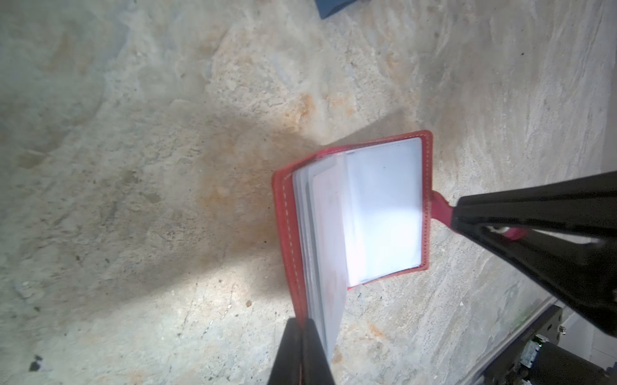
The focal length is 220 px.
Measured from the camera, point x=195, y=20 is 10 cm away.
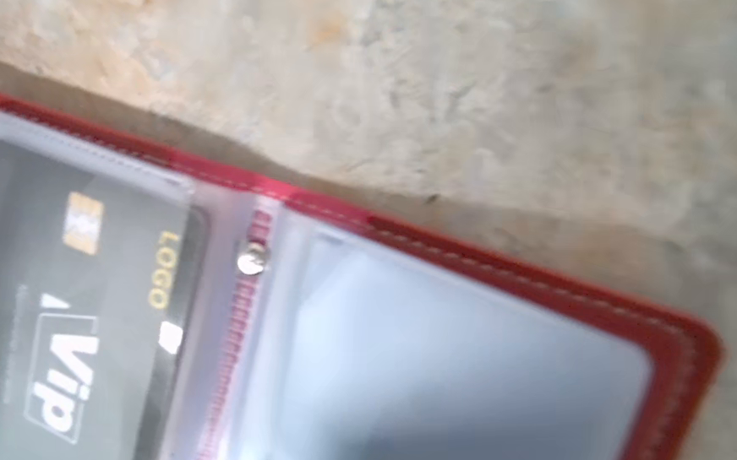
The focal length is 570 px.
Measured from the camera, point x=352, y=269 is 11 cm away.
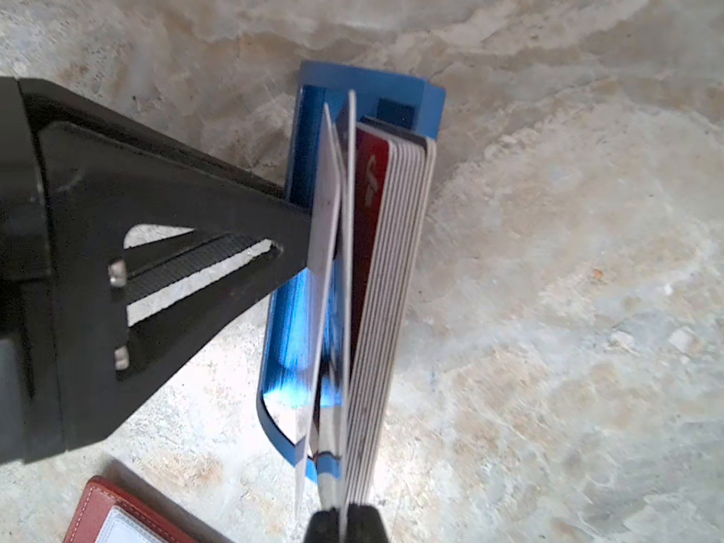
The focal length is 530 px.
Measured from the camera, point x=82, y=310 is 11 cm away.
